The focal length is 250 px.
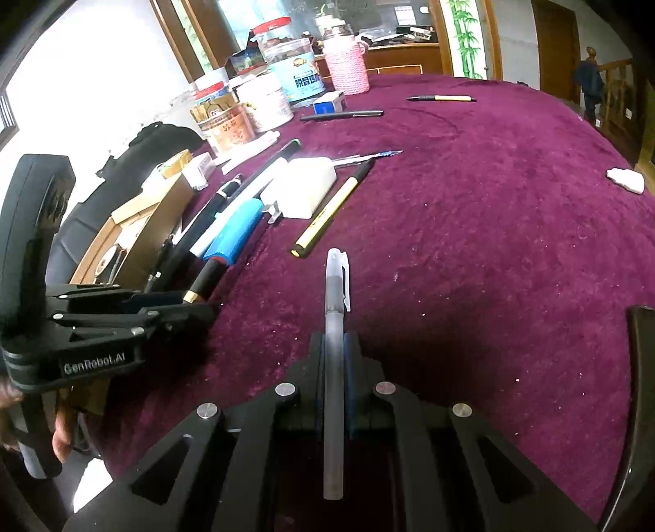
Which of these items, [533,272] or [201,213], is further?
[201,213]

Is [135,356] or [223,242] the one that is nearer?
[135,356]

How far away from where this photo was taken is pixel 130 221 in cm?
32.4

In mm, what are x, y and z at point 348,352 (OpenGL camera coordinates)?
(8, -33, -105)

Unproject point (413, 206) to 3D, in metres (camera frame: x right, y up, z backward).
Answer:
(0.065, 0.054, -0.182)

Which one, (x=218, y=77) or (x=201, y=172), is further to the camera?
(x=218, y=77)

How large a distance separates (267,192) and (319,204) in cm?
4.6

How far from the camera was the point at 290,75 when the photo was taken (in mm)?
388

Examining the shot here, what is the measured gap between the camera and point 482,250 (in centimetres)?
14.2

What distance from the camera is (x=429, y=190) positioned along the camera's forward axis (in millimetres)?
189

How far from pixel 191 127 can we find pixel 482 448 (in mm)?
2028

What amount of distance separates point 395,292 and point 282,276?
0.256 ft

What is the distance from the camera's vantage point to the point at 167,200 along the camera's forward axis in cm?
24.3

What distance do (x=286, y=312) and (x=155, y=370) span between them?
11.9 cm

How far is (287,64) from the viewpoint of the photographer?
36.8cm

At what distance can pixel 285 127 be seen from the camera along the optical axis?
39.2 centimetres

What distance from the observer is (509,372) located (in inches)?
3.76
